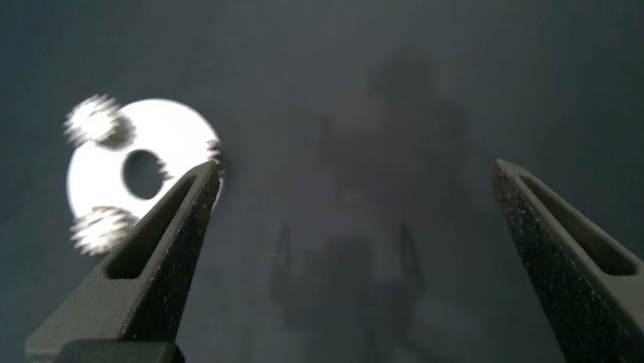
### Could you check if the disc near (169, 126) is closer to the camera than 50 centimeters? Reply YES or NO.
YES

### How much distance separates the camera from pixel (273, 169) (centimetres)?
It's about 32.4 centimeters away.

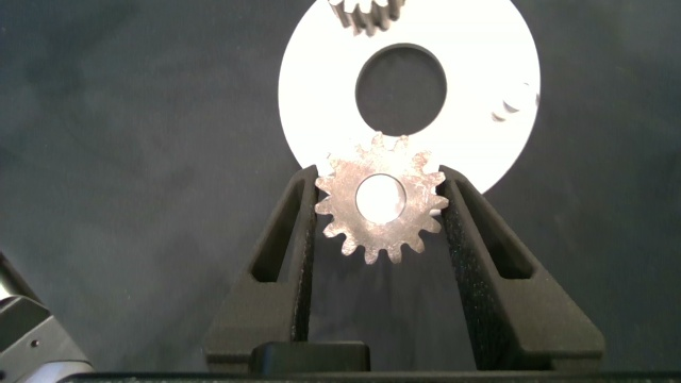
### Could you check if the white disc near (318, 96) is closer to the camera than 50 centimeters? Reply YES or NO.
YES

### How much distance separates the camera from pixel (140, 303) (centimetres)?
It's about 23.2 centimeters away.

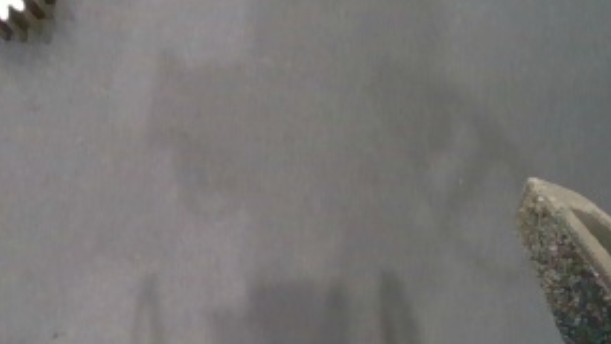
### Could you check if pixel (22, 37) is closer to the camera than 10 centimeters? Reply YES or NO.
NO

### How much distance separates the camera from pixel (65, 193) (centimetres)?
It's about 30.2 centimeters away.

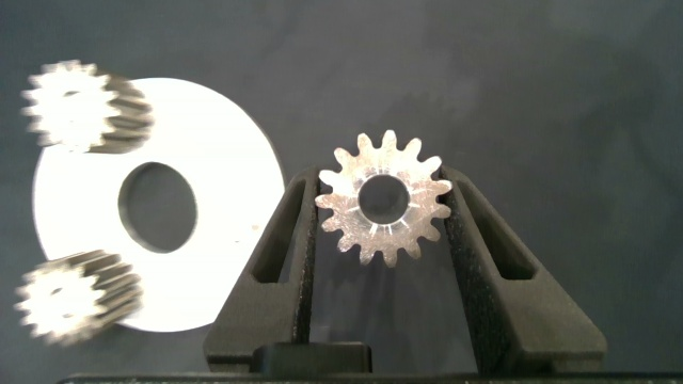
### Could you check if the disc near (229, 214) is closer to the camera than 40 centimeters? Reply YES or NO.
YES

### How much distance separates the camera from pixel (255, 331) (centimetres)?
It's about 6.7 centimeters away.

